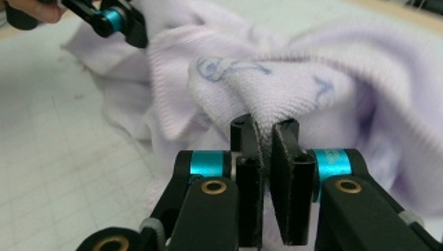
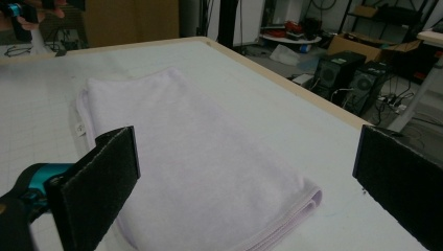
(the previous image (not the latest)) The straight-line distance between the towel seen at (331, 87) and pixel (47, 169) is 22.2cm.
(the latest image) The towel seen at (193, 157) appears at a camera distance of 28.6cm.
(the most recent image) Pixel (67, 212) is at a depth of 5.4cm.
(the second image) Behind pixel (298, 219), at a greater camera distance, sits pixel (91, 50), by 34.7cm.
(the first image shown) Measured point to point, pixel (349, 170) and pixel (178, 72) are 13.2cm apart.
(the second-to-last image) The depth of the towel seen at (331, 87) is 11.5cm.
